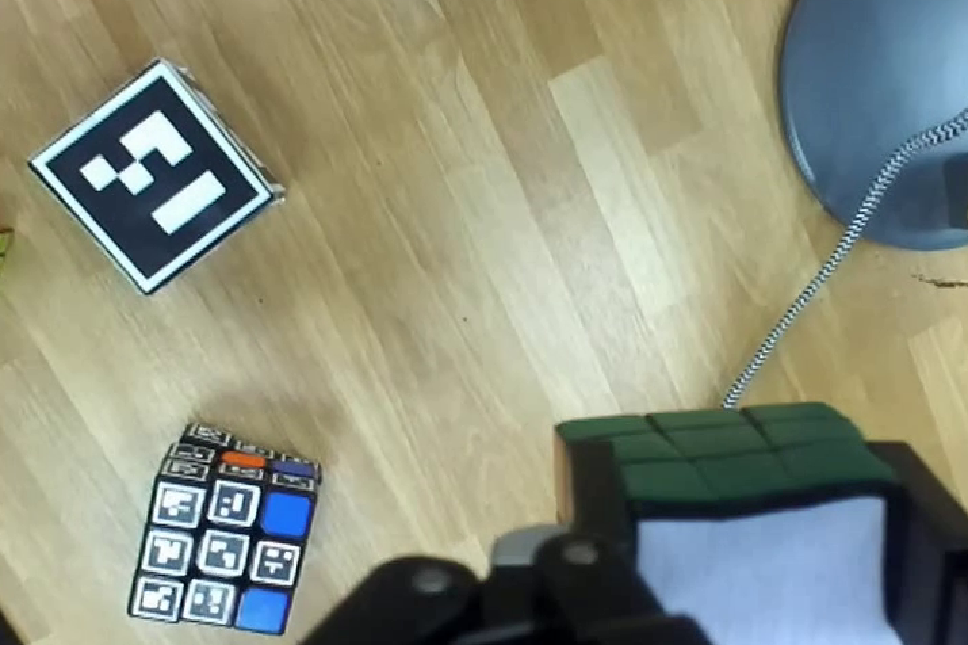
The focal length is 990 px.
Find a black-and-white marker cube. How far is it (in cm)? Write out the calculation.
Position in the image: (153, 175)
Endpoints: (91, 233), (223, 123)
Size in pixels = √((223 - 91)² + (233 - 123)²) = 172 px
True size ≈ 5.6 cm
Distance from the camera = focal length × true size / size in pixels = 990 × 5.6 / 172 = 32.2 cm
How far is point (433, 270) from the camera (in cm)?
40.3
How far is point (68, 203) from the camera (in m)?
0.32
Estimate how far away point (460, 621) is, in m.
0.11
